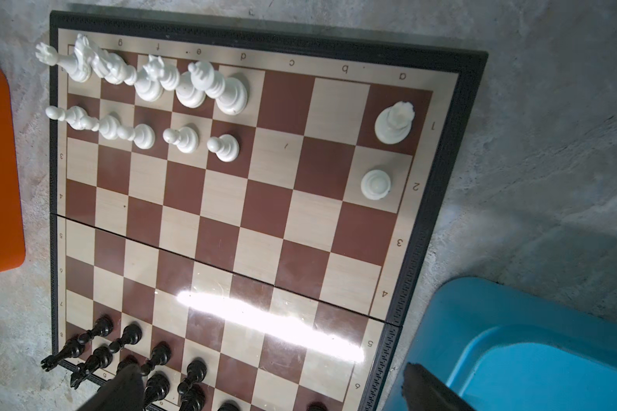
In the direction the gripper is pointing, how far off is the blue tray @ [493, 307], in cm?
3.4 cm

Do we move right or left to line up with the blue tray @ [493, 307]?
right

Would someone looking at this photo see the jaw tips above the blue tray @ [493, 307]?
no

